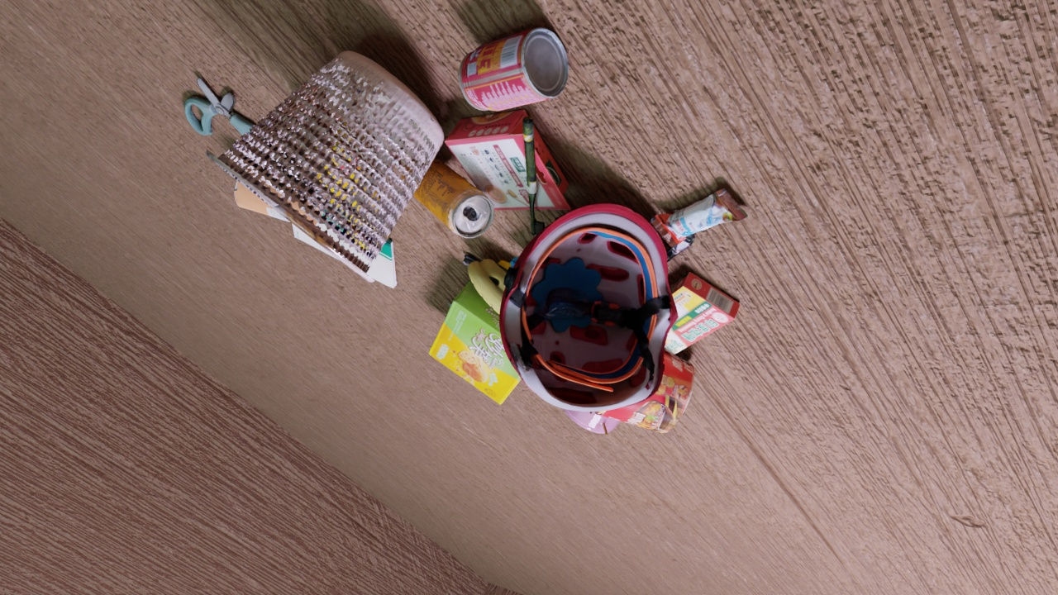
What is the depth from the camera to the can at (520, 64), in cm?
74.3
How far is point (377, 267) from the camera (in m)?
1.289
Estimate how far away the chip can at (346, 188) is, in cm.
107.5
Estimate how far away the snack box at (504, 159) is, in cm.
87.4
